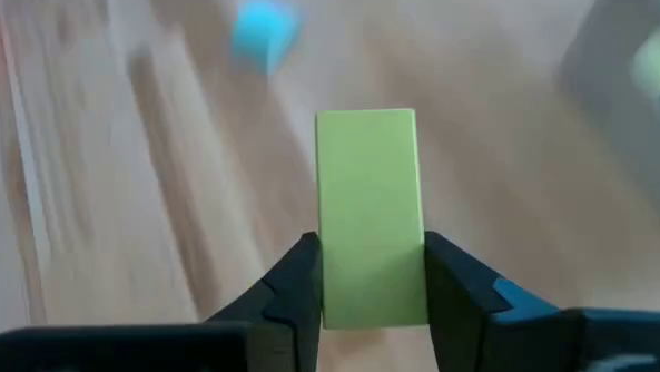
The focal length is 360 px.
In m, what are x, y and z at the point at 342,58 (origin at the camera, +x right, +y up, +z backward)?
(0.007, 0.076, -0.217)

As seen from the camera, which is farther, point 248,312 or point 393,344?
point 393,344

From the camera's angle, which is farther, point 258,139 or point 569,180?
point 258,139

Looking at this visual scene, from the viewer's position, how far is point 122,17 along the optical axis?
261mm

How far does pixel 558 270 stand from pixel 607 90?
0.087 meters

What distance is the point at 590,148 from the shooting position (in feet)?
0.577

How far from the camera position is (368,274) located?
0.324 feet

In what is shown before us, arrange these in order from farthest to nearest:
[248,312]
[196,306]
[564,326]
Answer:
[196,306]
[248,312]
[564,326]

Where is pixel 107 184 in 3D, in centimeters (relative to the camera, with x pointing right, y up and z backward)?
(-13.9, 0.1, -22.6)

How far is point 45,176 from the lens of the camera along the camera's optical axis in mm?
237

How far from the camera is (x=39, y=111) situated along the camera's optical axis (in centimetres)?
25.2

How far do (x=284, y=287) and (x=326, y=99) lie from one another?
0.516 ft

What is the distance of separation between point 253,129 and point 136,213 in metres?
0.086

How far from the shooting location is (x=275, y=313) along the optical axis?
2.42 inches

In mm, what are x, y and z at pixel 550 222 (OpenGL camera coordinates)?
(106, -17, -171)

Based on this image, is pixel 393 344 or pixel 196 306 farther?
pixel 196 306

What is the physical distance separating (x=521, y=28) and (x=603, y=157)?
0.083 meters

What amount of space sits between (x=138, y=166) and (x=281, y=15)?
12.8 cm

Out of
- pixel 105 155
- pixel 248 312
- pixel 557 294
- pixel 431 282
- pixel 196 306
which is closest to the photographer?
pixel 248 312

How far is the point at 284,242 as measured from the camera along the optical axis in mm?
194

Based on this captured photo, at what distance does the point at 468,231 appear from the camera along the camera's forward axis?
0.177 meters

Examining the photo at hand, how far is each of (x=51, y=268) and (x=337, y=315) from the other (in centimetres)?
20.9

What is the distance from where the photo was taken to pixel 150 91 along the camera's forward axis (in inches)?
9.37
